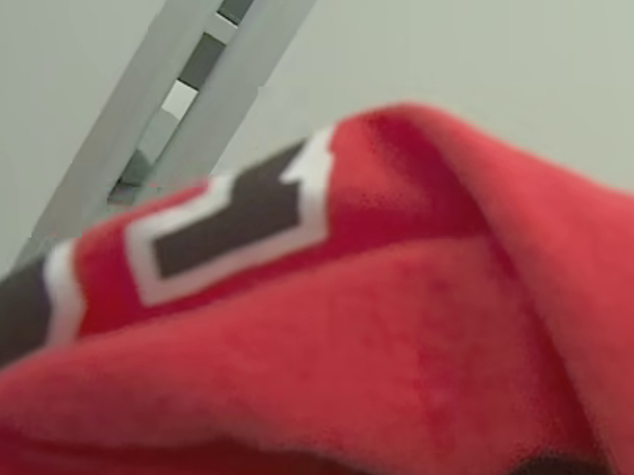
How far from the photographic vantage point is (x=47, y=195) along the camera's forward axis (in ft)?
1.99

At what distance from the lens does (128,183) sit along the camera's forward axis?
619mm

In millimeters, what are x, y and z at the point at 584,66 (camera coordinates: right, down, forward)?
(244, -157, 679)

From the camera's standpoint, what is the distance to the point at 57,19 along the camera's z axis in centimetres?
55.8

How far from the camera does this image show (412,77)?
638mm

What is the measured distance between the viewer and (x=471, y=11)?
62.9cm

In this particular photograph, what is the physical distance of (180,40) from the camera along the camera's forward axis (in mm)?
583

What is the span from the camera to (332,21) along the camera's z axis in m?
0.60

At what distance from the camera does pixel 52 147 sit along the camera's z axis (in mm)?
594

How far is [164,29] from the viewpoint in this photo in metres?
0.58

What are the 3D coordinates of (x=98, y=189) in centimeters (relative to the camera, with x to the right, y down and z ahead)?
(-16.0, -3.5, 61.5)

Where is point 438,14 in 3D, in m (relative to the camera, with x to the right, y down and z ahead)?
(0.098, -0.181, 0.622)
